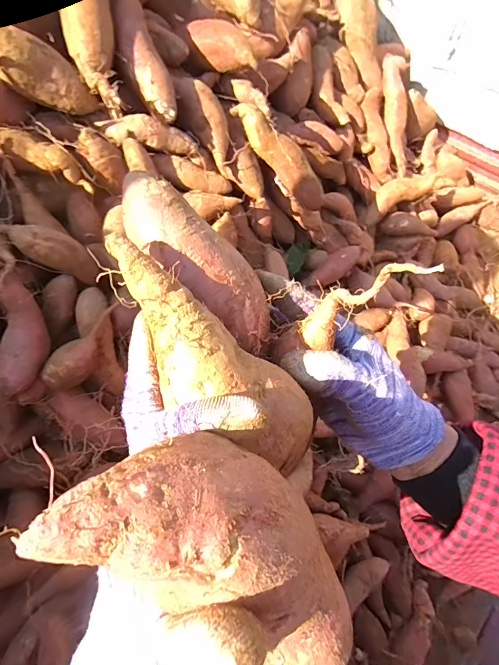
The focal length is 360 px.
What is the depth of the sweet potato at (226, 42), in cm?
50.5
